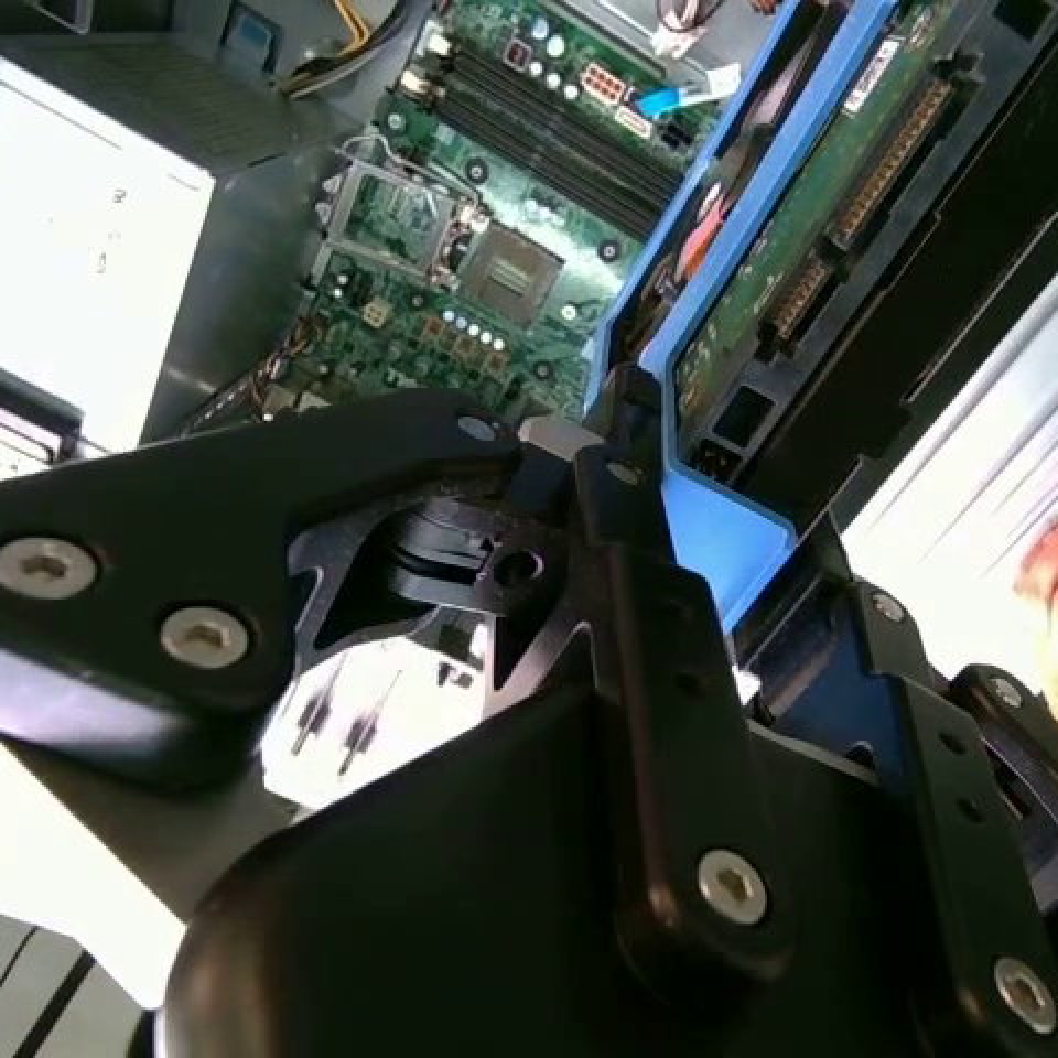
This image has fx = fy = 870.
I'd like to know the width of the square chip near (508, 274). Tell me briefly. Just about 1.7 inches.
